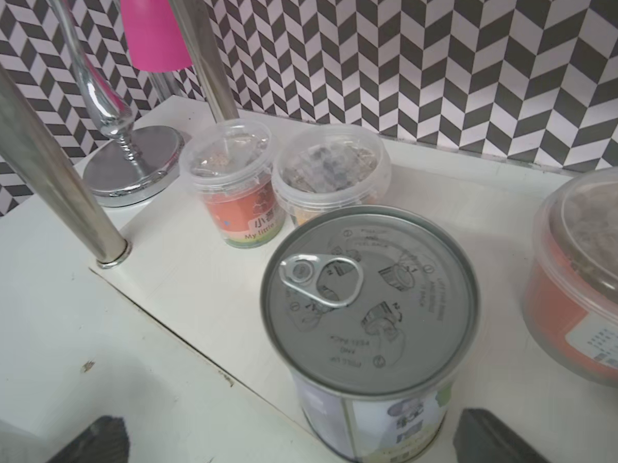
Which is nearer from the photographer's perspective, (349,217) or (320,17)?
(349,217)

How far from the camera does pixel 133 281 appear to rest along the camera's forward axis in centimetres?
24.6

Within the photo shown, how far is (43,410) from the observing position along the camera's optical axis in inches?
9.97

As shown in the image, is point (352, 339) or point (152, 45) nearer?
point (352, 339)

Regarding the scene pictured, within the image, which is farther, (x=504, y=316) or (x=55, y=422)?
(x=55, y=422)

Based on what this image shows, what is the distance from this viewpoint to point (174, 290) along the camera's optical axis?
23.7 cm

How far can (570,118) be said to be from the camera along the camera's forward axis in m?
0.340

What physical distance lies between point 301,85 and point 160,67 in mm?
186

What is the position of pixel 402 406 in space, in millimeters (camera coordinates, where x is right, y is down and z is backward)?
(28, 51, -112)

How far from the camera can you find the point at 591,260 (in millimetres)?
149

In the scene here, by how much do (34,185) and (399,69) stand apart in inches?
14.31

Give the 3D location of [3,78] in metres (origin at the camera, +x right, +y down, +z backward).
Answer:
(-0.176, -0.083, -0.180)

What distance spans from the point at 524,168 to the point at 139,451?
1.329 feet

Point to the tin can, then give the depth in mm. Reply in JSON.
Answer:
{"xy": [366, 299], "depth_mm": 129}

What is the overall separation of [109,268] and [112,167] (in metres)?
0.236

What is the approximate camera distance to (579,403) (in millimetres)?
172

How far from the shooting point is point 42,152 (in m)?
0.211

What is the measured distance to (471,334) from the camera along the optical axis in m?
0.118
